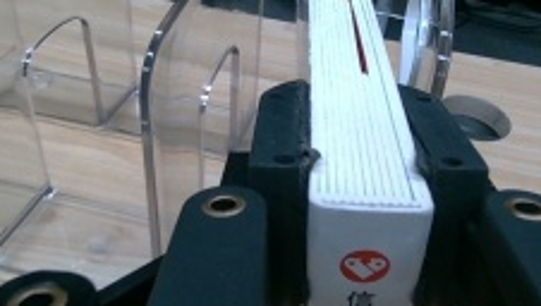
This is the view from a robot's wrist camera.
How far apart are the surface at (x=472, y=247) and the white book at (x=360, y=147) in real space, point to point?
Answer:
about 0.022 m
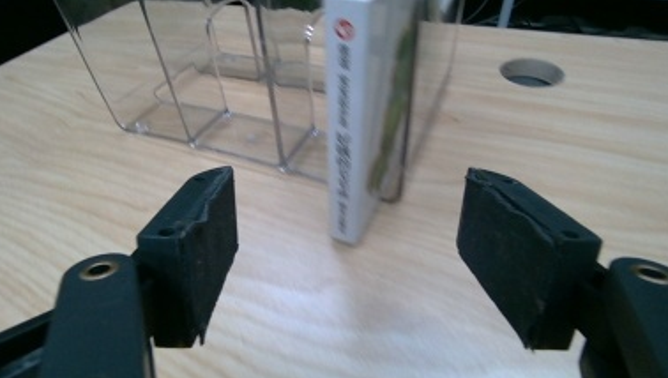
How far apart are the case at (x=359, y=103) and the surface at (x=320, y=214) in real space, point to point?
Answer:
about 0.098 m
